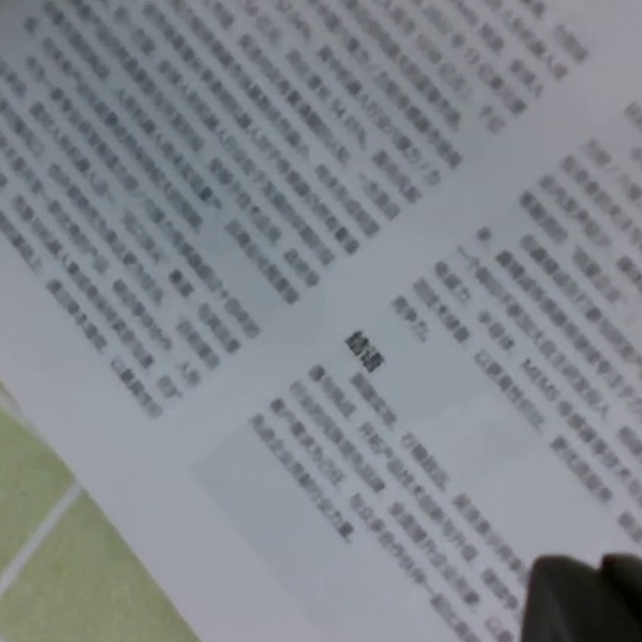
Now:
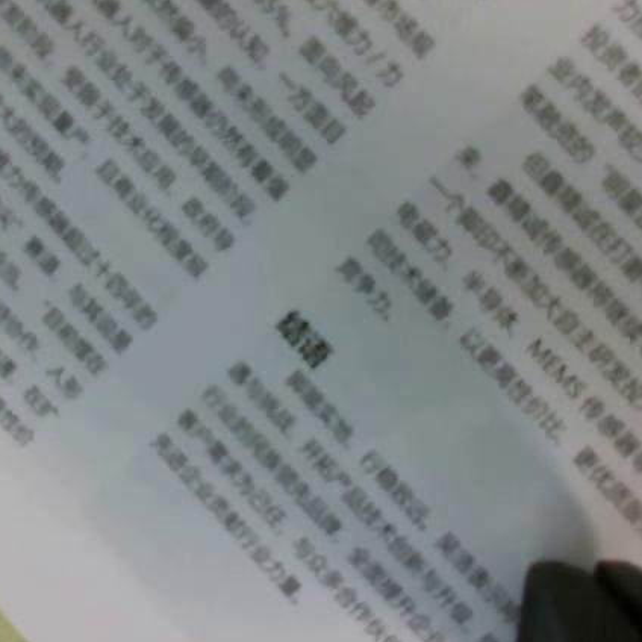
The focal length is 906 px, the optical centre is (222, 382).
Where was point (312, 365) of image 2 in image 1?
[369, 370]
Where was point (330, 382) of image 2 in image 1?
[382, 382]
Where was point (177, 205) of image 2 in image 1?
[281, 253]
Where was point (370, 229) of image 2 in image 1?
[414, 277]
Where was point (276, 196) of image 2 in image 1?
[350, 251]
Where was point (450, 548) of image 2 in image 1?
[463, 505]
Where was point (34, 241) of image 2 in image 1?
[176, 272]
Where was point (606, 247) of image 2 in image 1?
[574, 299]
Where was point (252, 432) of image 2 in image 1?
[323, 416]
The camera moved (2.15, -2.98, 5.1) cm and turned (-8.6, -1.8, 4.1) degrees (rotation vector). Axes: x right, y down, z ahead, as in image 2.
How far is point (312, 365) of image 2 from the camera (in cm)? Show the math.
In image 1: (369, 370)
Lens distortion: small
Corrected for the turn = (369, 370) rotated by (8.6, 1.8, -4.1) degrees = (395, 221)
Shift in y = 221 - 365 = -144 px
Pixels from centre = 221 - 382 = -161 px
Depth = (focal length * move down - pixels from centre * move ahead) / shift = (906 * (-2.98) - (-161) * 5.1) / (-144) = (-2699.88 - (-821.1)) / (-144) = -1878.78 / (-144) = 13.0 cm
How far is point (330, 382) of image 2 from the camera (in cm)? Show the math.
In image 1: (382, 382)
Lens distortion: small
Corrected for the turn = (382, 382) rotated by (8.6, 1.8, -4.1) degrees = (408, 232)
Shift in y = 232 - 382 = -150 px
Pixels from centre = 232 - 382 = -150 px
Depth = (focal length * move down - pixels from centre * move ahead) / shift = (906 * (-2.98) - (-150) * 5.1) / (-150) = (-2699.88 - (-765)) / (-150) = -1934.88 / (-150) = 12.9 cm
